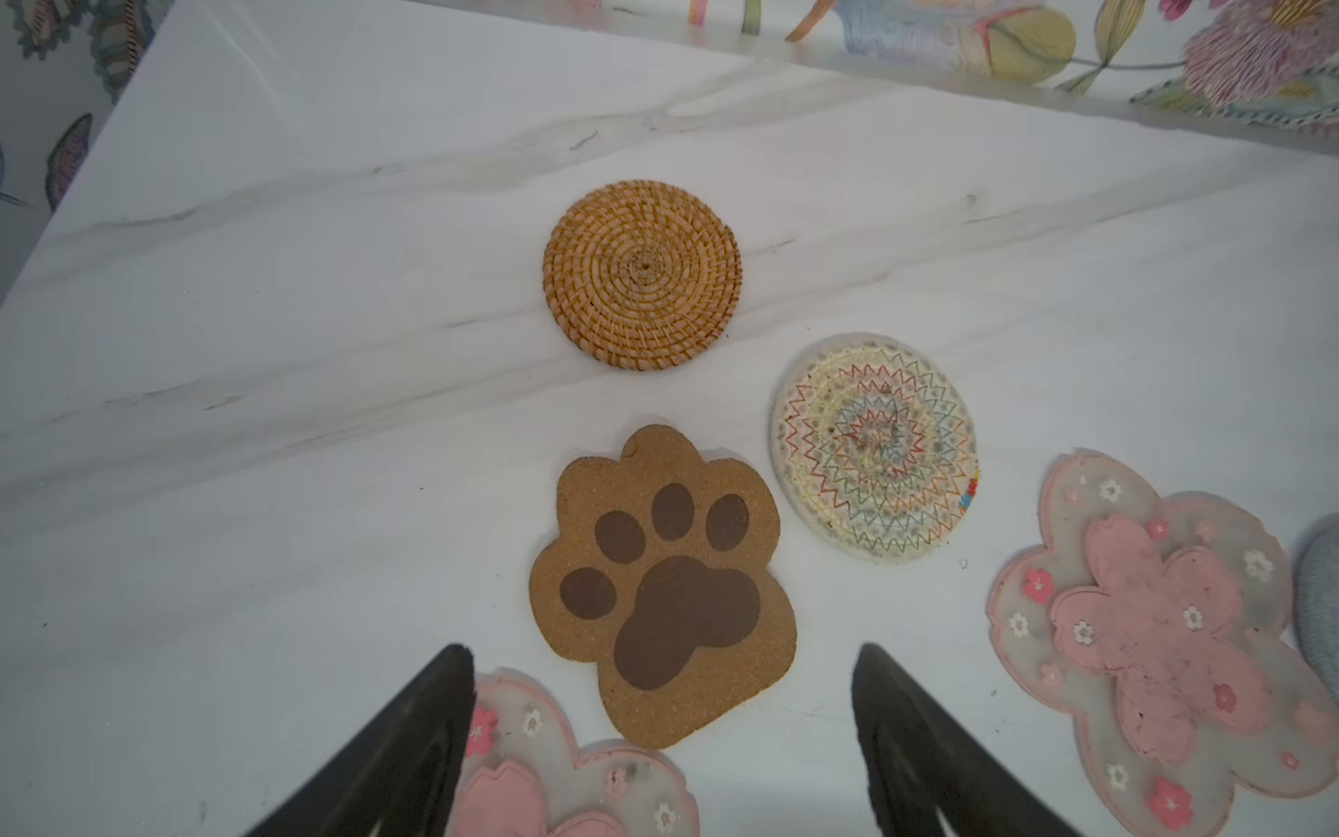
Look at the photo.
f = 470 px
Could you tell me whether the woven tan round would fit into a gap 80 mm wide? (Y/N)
N

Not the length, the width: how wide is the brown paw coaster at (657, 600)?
117 mm

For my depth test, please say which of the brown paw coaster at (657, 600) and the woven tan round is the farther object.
The woven tan round

